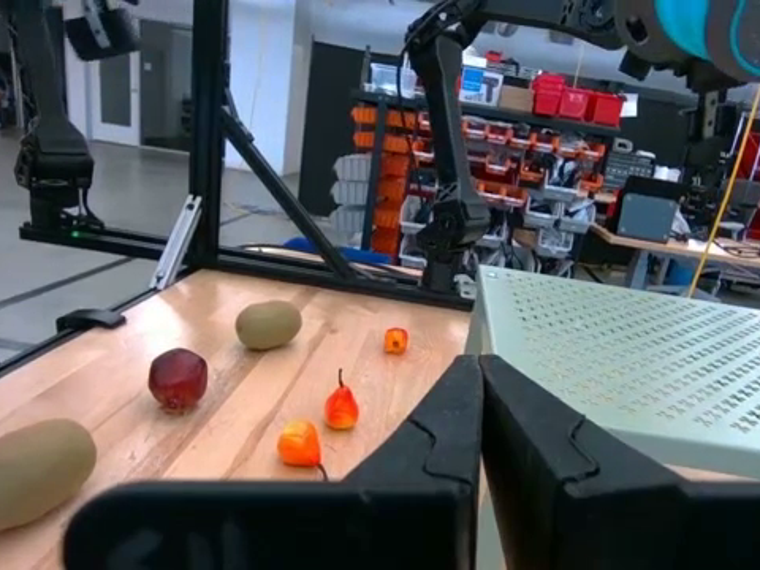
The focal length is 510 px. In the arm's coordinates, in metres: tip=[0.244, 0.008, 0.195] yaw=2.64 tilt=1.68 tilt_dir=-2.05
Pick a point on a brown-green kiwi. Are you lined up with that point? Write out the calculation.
Brown-green kiwi: pixel (27, 472)
Going straight down, the gripper lands: below the image
Gap right in the image ≈ -0.211 m
Gap up in the image ≈ 0.145 m
Image right, in the arm's axes = (cos(yaw), sin(yaw)) = (cos(2.64), sin(2.64)) = (-0.877, 0.481)
Image up, in the arm's axes = (-sin(yaw), cos(yaw)) = (-0.481, -0.877)
Move = gap right · image right + gap up · image up = -0.211 · (-0.877, 0.481) + 0.145 · (-0.481, -0.877) = (0.115, -0.229) m
New position = tip + move = (0.244, 0.008) + (0.115, -0.229) = (0.359, -0.221) m
Distance to move = √(0.115² + (-0.229)²) = 0.256 m
Lined up (within 0.02 m)? 0.256 ≥ 0.02, so no
